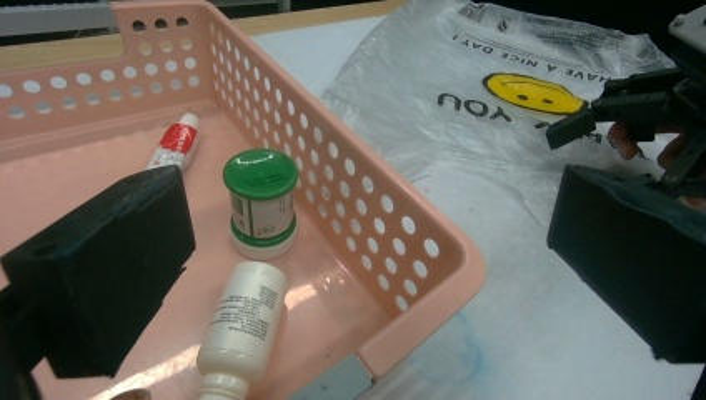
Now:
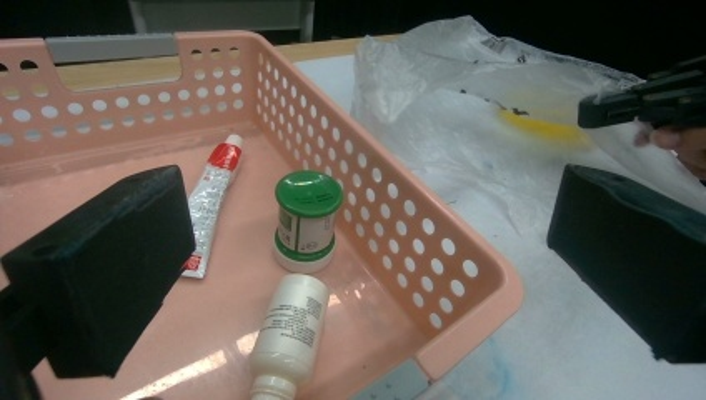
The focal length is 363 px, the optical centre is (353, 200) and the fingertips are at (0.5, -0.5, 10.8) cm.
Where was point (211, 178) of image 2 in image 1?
[162, 163]
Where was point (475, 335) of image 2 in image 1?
[429, 322]
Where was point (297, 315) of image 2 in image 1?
[248, 307]
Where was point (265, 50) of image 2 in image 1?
[216, 20]
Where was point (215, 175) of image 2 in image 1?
[166, 159]
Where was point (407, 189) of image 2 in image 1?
[364, 164]
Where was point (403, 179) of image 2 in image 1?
[360, 154]
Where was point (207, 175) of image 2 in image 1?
[157, 159]
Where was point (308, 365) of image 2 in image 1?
[261, 360]
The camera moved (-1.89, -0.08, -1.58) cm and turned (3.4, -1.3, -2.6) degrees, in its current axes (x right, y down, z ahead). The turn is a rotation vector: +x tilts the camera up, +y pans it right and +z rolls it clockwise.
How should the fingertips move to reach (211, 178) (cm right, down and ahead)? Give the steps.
In image 1: (162, 163)
Lens distortion: small
Without the rotation = (162, 163) rotated by (-3.4, 1.3, 2.6) degrees = (175, 177)
Disparity in x = 175 − 211 = -36 px
Pixels from centre = 175 − 353 = -178 px
Depth = (focal length × move right − pixels from centre × move ahead) ÷ disparity = (363 × (-1.89) − (-178) × (-1.58)) ÷ (-36) = (-686.07 − 281.24) ÷ (-36) = -967.31 ÷ (-36) = 26.9 cm
Right of the camera = (x − centre x) × depth ÷ focal length = (211 − 353) × 26.9 ÷ 363 = -10.5 cm
Down from the camera = (y − centre y) × depth ÷ focal length = (178 − 200) × 26.9 ÷ 363 = -1.6 cm
From the fingertips = (right, down, depth) − fingertips = (-10.5, -1.6, 26.9) − (0.5, -0.5, 10.8) = (-11.0, -1.1, 16.1) cm
Would closing now pinch that exact spot? no
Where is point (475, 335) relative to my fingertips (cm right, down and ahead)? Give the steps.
In image 1: (429, 322)
Lens distortion: small
Without the rotation = (429, 322) rotated by (-3.4, 1.3, 2.6) degrees = (433, 351)
Disparity in x = 433 − 475 = -42 px
Pixels from centre = 433 − 353 = 80 px
Depth = (focal length × move right − pixels from centre × move ahead) ÷ disparity = (363 × (-1.89) − 80 × (-1.58)) ÷ (-42) = (-686.07 − (-126.4)) ÷ (-42) = -559.67 ÷ (-42) = 13.3 cm
Right of the camera = (x − centre x) × depth ÷ focal length = (475 − 353) × 13.3 ÷ 363 = 4.5 cm
Down from the camera = (y − centre y) × depth ÷ focal length = (335 − 200) × 13.3 ÷ 363 = 4.9 cm
From the fingertips = (right, down, depth) − fingertips = (4.5, 4.9, 13.3) − (0.5, -0.5, 10.8) = (4.0, 5.4, 2.5) cm
Would closing now pinch that exact spot? no
